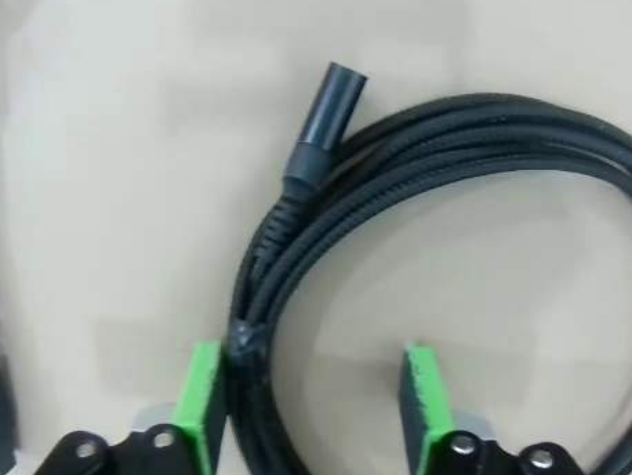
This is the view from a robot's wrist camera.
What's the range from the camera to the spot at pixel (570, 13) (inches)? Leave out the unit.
4.8

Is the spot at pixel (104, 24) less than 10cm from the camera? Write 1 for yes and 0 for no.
0

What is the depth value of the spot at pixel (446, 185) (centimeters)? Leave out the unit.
13.6

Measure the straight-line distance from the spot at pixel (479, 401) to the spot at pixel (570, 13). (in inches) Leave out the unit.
4.9

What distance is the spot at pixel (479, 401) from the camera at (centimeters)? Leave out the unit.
15.2

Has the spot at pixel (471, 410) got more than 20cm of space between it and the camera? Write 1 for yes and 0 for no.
0

